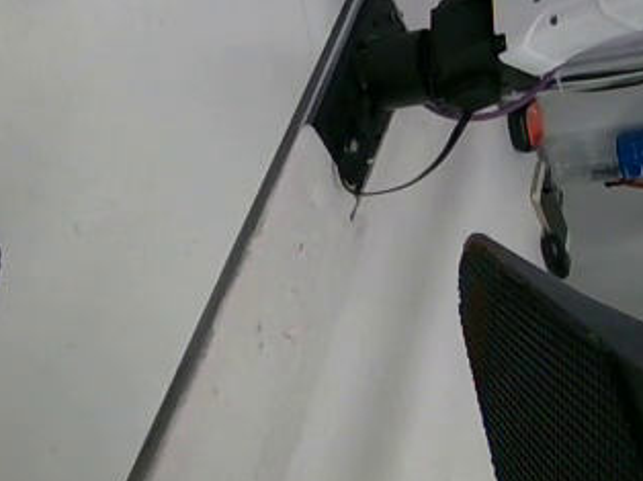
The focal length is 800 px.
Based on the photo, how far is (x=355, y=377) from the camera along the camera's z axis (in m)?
0.669

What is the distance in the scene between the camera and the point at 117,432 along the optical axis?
17.04 inches

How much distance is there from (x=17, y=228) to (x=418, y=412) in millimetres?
476

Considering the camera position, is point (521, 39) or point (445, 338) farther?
point (445, 338)

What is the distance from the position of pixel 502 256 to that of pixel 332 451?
523 millimetres

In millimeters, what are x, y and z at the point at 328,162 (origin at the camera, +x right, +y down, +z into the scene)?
(5, -62, 629)

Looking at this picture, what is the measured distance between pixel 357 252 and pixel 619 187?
2.240 ft

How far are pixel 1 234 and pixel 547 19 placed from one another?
390 mm

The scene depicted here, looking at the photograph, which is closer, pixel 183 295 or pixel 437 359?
pixel 183 295

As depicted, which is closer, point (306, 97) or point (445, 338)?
point (306, 97)

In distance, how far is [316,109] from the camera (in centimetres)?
61.4

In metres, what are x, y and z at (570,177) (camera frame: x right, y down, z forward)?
(0.362, -0.096, 1.201)

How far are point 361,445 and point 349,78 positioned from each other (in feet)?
0.973

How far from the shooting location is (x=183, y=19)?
49.3 centimetres

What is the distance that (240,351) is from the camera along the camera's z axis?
521 millimetres

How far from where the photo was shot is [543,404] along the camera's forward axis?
0.109 metres

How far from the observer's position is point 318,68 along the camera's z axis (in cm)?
63.6

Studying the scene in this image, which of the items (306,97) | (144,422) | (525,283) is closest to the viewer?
(525,283)

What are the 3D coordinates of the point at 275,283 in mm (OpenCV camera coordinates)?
(-33, 29, 560)

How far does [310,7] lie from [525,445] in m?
0.558

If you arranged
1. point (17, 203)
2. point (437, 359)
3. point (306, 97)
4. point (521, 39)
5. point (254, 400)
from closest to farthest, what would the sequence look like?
point (17, 203) < point (254, 400) < point (521, 39) < point (306, 97) < point (437, 359)

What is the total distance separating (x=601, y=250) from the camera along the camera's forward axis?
1.346 meters

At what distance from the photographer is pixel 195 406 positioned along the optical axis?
1.579ft
